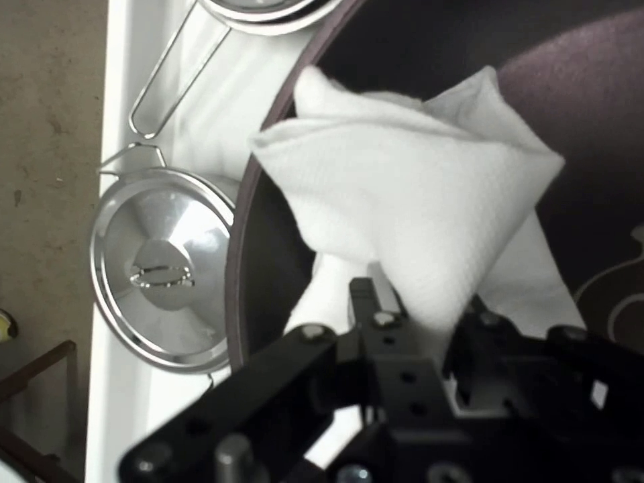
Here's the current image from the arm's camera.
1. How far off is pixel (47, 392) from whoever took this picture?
It's about 166.5 centimetres away.
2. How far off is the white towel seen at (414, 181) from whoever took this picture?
It's about 14.6 centimetres away.
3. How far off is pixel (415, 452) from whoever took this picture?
It's about 7.8 centimetres away.
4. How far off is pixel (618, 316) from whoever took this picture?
It's about 19.2 centimetres away.
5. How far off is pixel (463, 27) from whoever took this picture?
It's about 18.7 centimetres away.
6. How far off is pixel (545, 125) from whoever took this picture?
It's about 19.0 centimetres away.
